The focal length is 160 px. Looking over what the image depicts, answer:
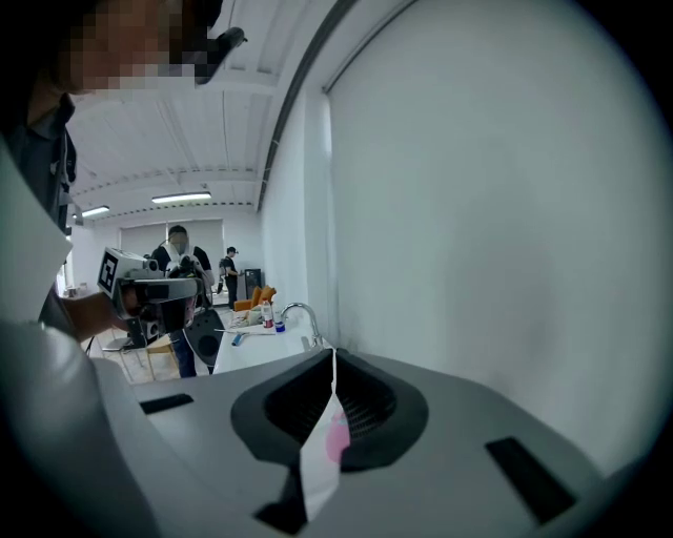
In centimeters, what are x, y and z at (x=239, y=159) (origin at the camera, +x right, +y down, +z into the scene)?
(-146.3, -166.1, 188.8)

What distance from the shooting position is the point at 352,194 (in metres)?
0.732

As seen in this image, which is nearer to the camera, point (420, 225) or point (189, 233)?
point (420, 225)

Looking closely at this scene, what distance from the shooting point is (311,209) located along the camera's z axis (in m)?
0.848

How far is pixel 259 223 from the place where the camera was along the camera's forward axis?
3.813 metres

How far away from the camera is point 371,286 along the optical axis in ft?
2.195

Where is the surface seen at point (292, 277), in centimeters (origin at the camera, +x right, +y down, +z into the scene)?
(-31.5, 6.3, 112.4)

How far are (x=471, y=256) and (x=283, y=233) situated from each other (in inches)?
51.85

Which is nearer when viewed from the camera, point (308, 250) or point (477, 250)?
point (477, 250)

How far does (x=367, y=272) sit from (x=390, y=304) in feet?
0.574

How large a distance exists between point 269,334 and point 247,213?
3.852m

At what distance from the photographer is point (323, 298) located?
0.912 meters

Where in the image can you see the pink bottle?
(340, 437)

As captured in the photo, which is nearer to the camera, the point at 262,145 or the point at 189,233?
the point at 262,145

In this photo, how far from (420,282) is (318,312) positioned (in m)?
0.608

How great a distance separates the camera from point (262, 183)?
8.116ft

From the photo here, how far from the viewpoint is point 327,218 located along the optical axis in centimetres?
90.1

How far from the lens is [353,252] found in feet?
2.506
